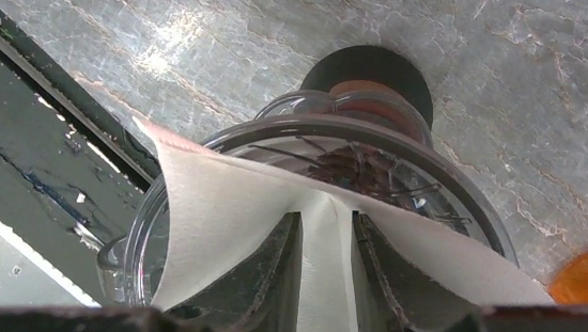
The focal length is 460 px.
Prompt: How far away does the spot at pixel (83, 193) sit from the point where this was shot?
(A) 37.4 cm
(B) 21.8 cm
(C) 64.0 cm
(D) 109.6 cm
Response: A

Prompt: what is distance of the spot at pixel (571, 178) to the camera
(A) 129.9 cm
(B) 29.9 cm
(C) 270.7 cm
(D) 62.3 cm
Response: B

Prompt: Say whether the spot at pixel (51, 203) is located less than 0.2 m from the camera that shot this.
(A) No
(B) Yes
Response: A

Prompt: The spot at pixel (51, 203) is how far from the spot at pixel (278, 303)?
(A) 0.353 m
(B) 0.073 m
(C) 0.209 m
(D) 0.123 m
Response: A

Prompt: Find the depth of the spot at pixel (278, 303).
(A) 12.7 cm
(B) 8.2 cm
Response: B

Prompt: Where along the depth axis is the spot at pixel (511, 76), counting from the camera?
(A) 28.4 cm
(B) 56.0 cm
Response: A

